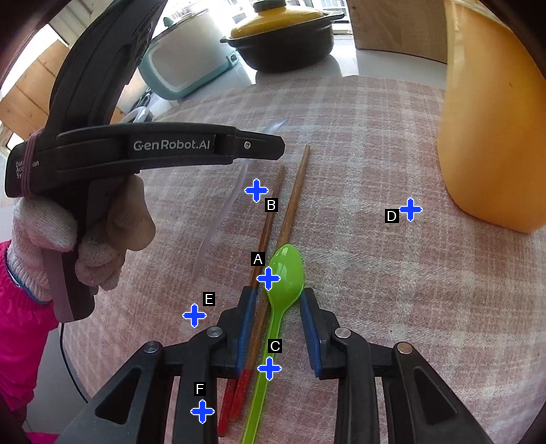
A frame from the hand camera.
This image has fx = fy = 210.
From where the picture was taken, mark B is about seven inches away.
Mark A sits five inches from the camera.
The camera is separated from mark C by four inches.
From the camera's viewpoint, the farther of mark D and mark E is mark E.
